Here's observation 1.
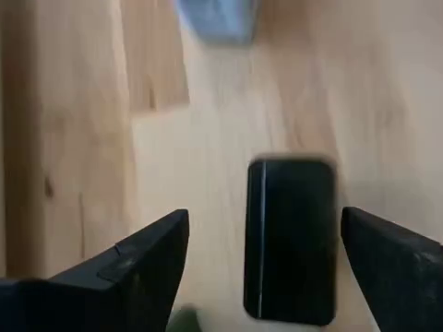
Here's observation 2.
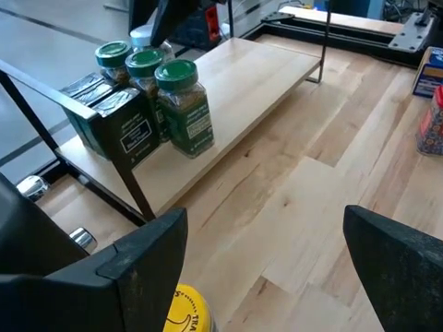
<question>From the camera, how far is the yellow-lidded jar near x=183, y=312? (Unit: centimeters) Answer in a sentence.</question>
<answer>Measured from the camera, the yellow-lidded jar near x=183, y=312 is 18.9 cm away.</answer>
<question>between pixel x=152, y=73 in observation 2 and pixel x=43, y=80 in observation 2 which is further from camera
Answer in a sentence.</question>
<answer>Seen from the camera, of pixel x=152, y=73 in observation 2 and pixel x=43, y=80 in observation 2 the further one is pixel x=43, y=80 in observation 2.</answer>
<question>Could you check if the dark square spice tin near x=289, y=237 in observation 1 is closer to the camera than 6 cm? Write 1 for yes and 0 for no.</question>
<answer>0</answer>
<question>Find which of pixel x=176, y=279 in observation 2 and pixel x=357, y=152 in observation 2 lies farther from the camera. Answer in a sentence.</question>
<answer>Of pixel x=176, y=279 in observation 2 and pixel x=357, y=152 in observation 2, the camera is farther from pixel x=357, y=152 in observation 2.</answer>
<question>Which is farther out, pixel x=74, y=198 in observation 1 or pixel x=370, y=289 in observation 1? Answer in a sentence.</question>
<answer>As for pixel x=74, y=198 in observation 1 and pixel x=370, y=289 in observation 1, the farther away is pixel x=74, y=198 in observation 1.</answer>
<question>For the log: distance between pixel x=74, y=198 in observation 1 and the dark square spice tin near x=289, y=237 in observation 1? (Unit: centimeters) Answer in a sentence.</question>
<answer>In the real scene, pixel x=74, y=198 in observation 1 and the dark square spice tin near x=289, y=237 in observation 1 are separated by 16.8 cm, point to point.</answer>
